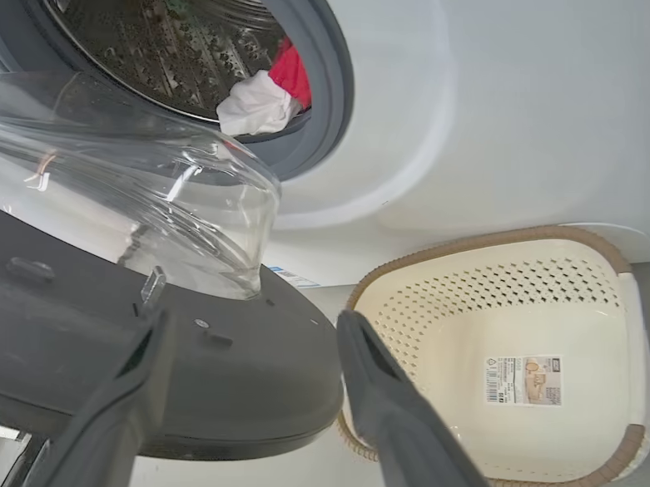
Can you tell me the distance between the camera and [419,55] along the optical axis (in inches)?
11.40

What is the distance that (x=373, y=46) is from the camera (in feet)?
0.955

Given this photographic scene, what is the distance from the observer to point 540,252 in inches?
17.33

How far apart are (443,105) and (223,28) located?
1.628ft

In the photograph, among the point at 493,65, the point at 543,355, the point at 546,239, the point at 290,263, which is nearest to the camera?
the point at 493,65

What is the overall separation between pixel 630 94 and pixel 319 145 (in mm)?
217

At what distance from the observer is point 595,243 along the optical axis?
391 mm

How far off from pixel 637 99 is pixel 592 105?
0.021 meters

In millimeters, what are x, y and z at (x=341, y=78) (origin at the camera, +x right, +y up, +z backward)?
(10, 119, -318)

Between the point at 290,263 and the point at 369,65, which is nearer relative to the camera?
the point at 369,65

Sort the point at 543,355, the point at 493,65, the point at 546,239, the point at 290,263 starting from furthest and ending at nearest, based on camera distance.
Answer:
the point at 290,263, the point at 543,355, the point at 546,239, the point at 493,65

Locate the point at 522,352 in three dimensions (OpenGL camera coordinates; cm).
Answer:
(23.2, -13.3, -52.3)

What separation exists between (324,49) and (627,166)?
0.750 ft

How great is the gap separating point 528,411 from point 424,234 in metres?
0.234

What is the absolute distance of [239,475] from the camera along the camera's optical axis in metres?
0.747

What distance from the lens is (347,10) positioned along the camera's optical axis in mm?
269

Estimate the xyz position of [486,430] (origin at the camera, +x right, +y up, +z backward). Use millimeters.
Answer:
(193, -227, -509)

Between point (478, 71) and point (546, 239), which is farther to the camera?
point (546, 239)

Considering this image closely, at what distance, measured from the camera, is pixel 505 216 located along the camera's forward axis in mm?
422

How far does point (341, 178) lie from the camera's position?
0.441 metres

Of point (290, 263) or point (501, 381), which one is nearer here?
point (501, 381)

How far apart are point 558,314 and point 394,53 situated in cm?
37.5

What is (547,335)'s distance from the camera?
513 mm
